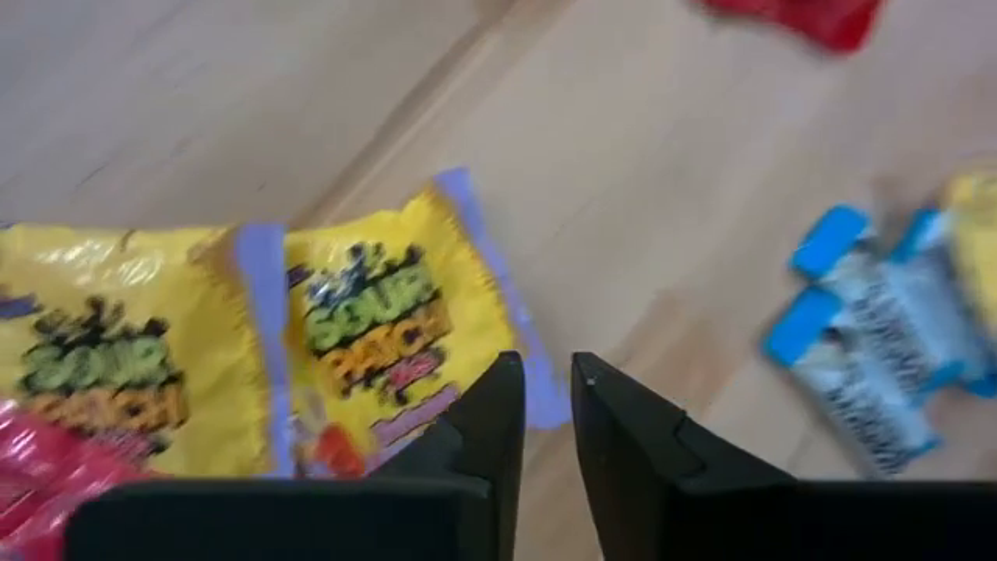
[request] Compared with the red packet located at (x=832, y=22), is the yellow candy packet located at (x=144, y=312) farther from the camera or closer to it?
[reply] closer
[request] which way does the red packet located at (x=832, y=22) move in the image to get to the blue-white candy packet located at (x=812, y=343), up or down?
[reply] down
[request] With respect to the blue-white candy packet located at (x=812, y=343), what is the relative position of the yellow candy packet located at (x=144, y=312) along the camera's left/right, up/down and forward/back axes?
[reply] left by 7.7 in, up by 0.6 in and back by 2.6 in
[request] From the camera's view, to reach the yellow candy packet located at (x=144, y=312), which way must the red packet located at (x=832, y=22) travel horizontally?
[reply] left
